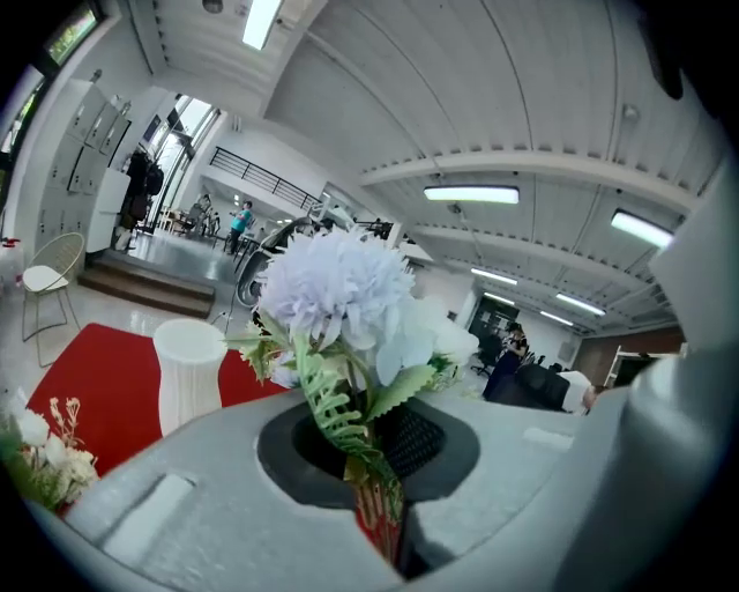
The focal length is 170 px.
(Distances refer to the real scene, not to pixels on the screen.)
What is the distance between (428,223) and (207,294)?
436.9cm

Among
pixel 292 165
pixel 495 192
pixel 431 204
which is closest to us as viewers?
pixel 495 192

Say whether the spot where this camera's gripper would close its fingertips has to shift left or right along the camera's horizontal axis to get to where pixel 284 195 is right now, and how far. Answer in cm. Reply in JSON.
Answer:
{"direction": "left", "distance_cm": 351.5}

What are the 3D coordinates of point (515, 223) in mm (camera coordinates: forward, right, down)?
(2186, 2420, -1121)

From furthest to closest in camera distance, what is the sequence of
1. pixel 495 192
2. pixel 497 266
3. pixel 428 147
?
pixel 497 266, pixel 428 147, pixel 495 192

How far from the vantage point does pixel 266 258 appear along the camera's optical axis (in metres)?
1.250

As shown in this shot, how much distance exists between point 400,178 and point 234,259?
4.323 metres

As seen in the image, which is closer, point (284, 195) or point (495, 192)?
point (495, 192)

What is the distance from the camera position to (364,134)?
1.828 metres

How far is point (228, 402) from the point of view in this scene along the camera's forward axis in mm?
290

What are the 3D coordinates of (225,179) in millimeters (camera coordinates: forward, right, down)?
(5048, -5448, -4464)

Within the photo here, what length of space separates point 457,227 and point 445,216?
0.413m

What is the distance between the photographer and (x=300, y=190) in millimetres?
6942

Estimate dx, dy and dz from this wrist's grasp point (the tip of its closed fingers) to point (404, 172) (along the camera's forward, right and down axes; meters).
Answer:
(2.024, 0.551, -1.742)

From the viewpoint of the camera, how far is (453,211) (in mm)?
2192

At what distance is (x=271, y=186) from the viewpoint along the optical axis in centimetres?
622.5

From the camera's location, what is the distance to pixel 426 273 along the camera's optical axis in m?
5.412

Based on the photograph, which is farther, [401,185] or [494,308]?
[494,308]

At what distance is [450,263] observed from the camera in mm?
4796

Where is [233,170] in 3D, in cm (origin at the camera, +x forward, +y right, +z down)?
(507.9, -516.3, -485.7)

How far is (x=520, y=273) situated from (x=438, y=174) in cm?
357.9

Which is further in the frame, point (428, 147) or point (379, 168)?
point (379, 168)

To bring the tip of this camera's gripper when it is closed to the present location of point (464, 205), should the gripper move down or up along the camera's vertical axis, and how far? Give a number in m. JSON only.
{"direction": "up", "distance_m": 1.510}

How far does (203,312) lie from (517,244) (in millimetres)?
4901

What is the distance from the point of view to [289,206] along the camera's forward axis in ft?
22.933

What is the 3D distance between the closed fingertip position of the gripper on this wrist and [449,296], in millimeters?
5542

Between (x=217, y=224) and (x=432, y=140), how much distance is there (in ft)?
20.752
